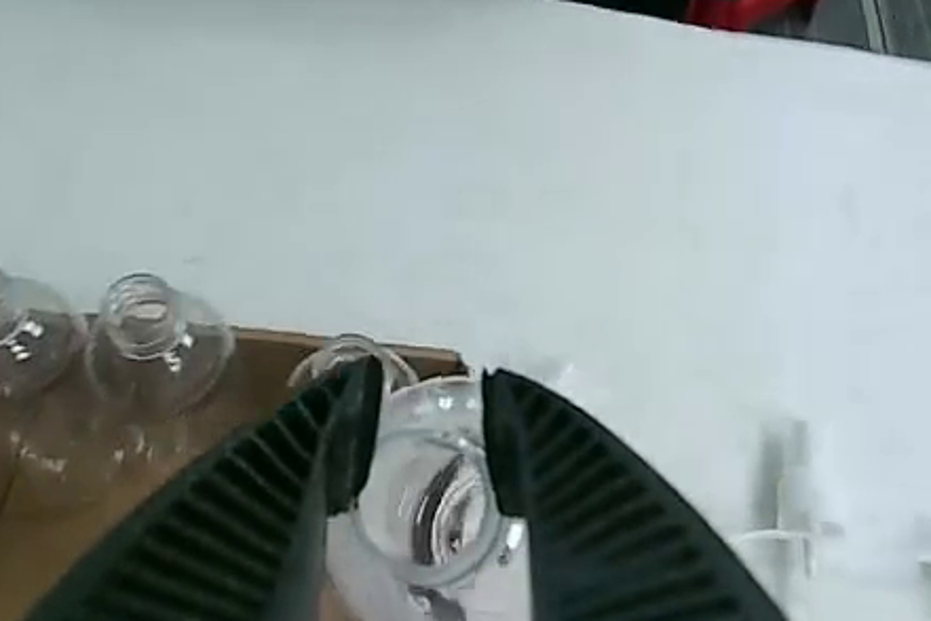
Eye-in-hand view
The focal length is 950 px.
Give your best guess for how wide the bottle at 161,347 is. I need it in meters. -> Approximately 0.034m
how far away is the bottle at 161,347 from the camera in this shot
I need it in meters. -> Approximately 0.252m
